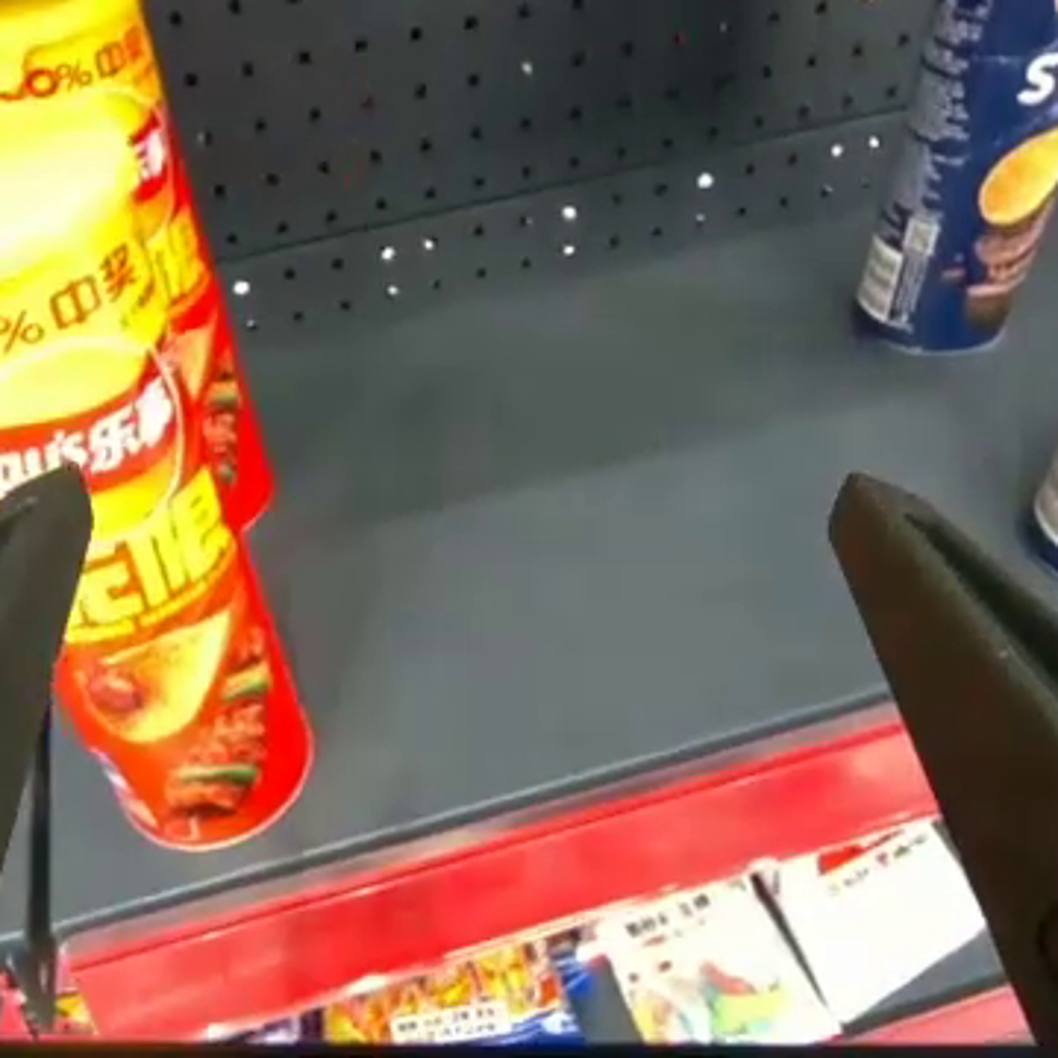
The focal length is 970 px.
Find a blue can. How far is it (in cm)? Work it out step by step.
Location: (1021, 54)
Opposite edges: (905, 137), (1056, 188)
Apparent size = sqrt((1056 - 905)**2 + (188 - 137)**2) = 159 px
Physical size ~ 6.0 cm
Distance from the camera = focal length * physical size / apparent size = 970 * 6.0 / 159 = 36.6 cm
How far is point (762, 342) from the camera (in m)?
0.453
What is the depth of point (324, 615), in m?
0.368
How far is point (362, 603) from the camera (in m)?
0.371
